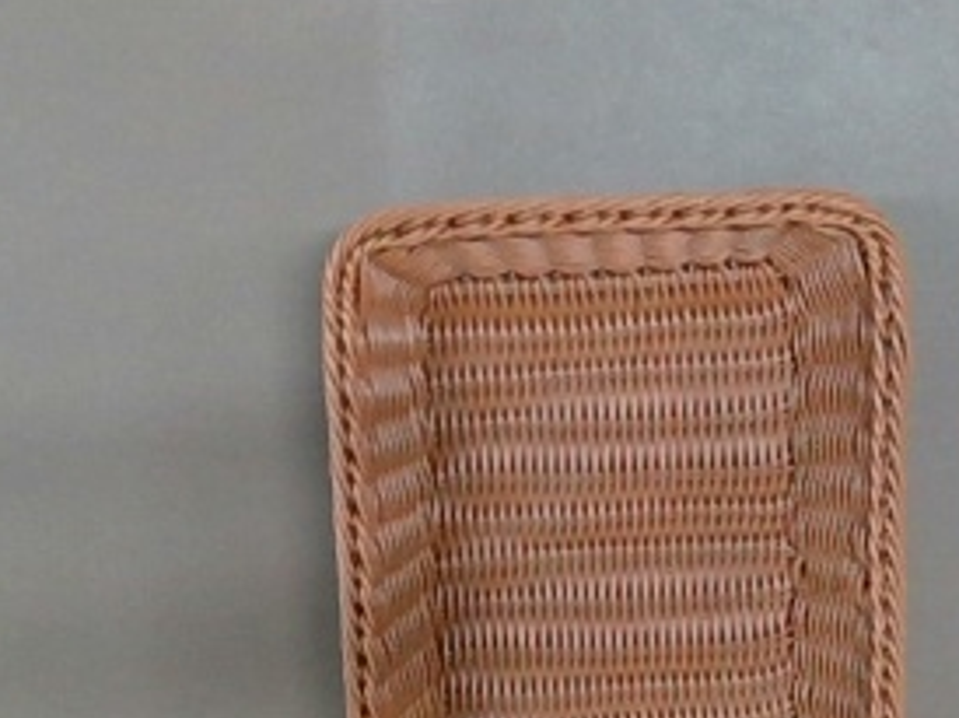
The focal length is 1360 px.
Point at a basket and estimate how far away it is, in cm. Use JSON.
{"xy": [621, 411], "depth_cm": 63.3}
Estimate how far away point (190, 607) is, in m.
0.647
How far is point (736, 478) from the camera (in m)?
0.639
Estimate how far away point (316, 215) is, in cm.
62.0
